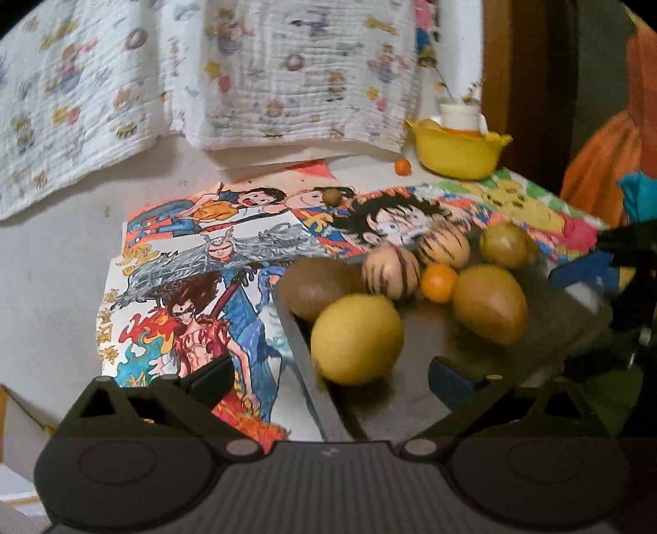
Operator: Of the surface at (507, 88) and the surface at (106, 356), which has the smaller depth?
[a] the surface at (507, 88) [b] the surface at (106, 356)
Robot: [b]
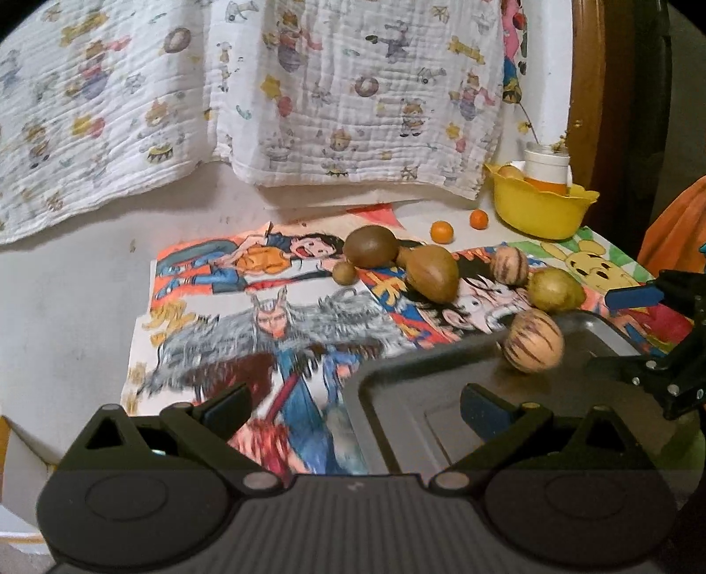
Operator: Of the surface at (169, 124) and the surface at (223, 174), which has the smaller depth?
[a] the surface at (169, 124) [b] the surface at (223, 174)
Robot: [a]
